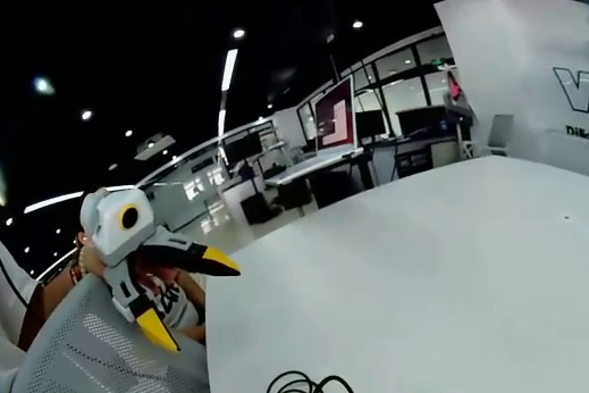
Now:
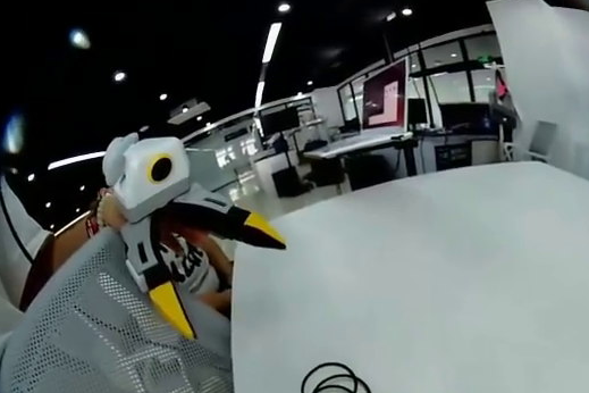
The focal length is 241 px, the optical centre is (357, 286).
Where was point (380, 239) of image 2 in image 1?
[333, 255]
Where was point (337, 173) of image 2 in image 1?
[303, 194]
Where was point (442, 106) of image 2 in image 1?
[399, 114]
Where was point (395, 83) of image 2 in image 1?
[343, 102]
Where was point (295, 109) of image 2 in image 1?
[257, 134]
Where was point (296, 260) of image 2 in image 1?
[265, 283]
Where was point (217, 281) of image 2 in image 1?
[196, 314]
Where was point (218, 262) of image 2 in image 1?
[195, 296]
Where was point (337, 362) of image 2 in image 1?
[295, 370]
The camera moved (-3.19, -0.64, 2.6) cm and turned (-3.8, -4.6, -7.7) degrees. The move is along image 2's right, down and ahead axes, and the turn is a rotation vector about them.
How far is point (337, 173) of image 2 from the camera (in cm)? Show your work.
In image 1: (303, 194)
Lens distortion: too large to triangulate
Depth by eye ≈ 310.9 cm
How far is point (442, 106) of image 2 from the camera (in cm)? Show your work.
In image 1: (399, 114)
Lens distortion: too large to triangulate
Depth by eye ≈ 253.2 cm
